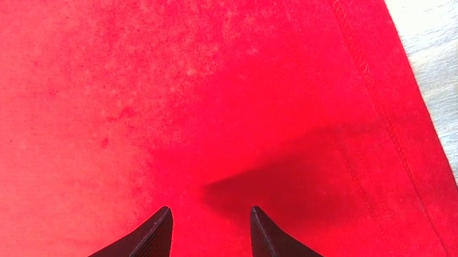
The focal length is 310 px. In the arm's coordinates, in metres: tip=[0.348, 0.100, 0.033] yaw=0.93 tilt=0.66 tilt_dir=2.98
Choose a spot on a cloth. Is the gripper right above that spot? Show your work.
Cloth: at (209, 99)
Where the gripper would land: (222, 199)
Error right in the picture ≈ -0.005 m
Error up in the picture ≈ 0.052 m
Picture right, in the arm's axes = (cos(yaw), sin(yaw)) = (cos(0.93), sin(0.93)) = (0.598, 0.802)
Picture up, in the arm's axes = (-sin(yaw), cos(yaw)) = (-0.802, 0.598)
Move = error right × picture right + error up × picture up = -0.005 × (0.598, 0.802) + 0.052 × (-0.802, 0.598) = (-0.045, 0.027) m
Target = tip + move = (0.348, 0.100) + (-0.045, 0.027) = (0.303, 0.127) m
Length of the move = √((-0.045)² + 0.027²) = 0.052 m
Lined up (within 0.02 m)? 0.052 ≥ 0.02, so no
